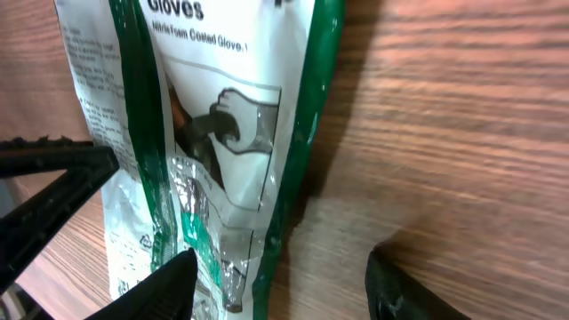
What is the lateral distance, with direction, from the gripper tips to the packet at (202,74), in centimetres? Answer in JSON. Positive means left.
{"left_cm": 2.3}

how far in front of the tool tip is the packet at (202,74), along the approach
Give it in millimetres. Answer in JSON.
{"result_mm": 15}

